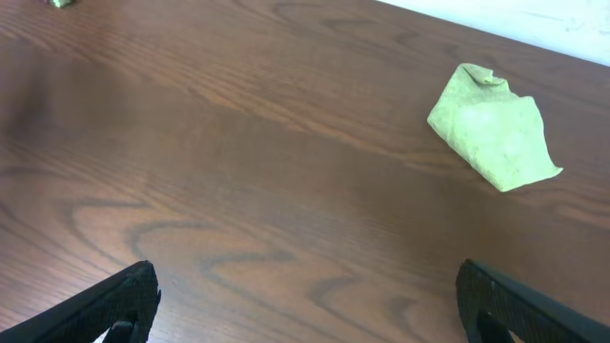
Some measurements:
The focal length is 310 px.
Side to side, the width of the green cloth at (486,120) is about 20.9 centimetres.
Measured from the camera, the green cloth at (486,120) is 45.9 centimetres away.
